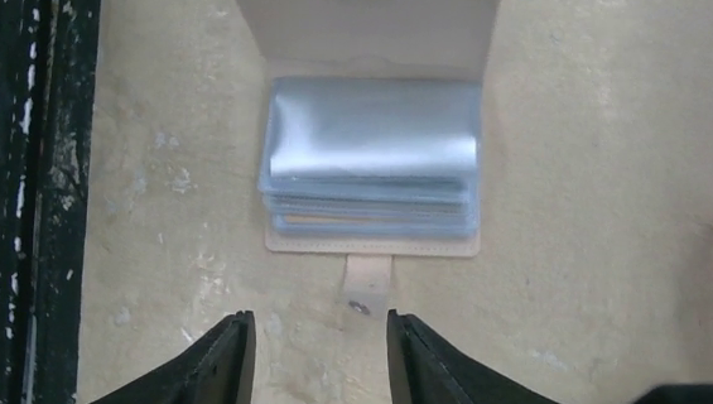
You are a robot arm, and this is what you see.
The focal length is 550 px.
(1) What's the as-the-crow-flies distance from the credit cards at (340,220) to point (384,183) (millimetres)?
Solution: 31
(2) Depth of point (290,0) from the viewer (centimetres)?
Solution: 28.5
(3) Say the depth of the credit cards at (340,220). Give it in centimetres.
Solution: 26.1
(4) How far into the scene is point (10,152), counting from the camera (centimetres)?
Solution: 28.7
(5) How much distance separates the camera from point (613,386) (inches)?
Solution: 10.0
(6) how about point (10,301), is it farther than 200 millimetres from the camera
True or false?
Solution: true
